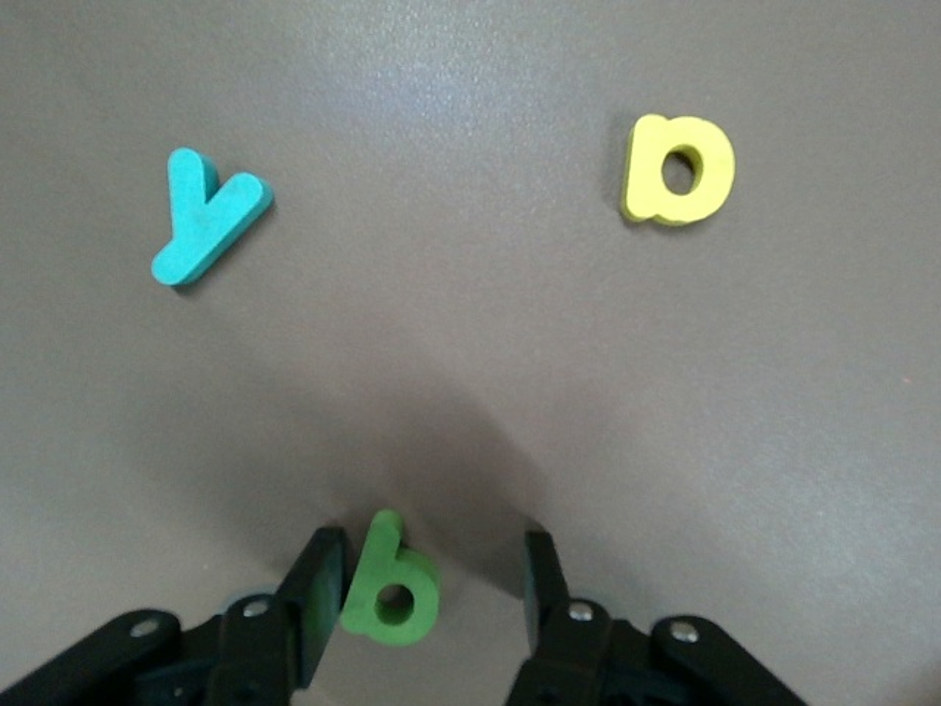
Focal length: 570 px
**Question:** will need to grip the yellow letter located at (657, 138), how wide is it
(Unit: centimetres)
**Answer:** 2.6

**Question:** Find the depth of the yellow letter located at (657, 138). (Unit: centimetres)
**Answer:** 13.6

